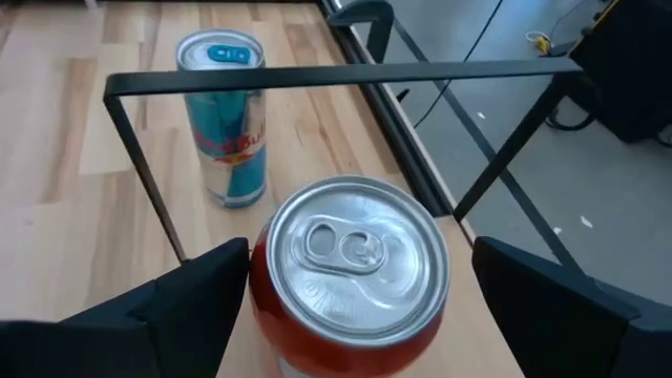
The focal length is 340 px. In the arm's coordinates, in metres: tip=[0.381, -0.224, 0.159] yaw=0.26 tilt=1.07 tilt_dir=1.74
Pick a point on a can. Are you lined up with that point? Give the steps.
Can: at (351, 271)
Spot straight below the gripper: (366, 247)
Error right in the image: about -0.006 m
Error up in the image: about -0.011 m
Image right, in the arm's axes = (cos(yaw), sin(yaw)) = (cos(0.26), sin(0.26)) = (0.966, 0.257)
Image up, in the arm's axes = (-sin(yaw), cos(yaw)) = (-0.257, 0.966)
Move = error right * image right + error up * image up = -0.006 * (0.966, 0.257) + (-0.011) * (-0.257, 0.966) = (-0.003, -0.012) m
Target = tip + move = (0.381, -0.224) + (-0.003, -0.012) = (0.378, -0.236) m
Length of the move = sqrt((-0.003)^2 + (-0.012)^2) = 0.012 m
Lined up (within 0.02 m)? 0.012 < 0.02, so yes
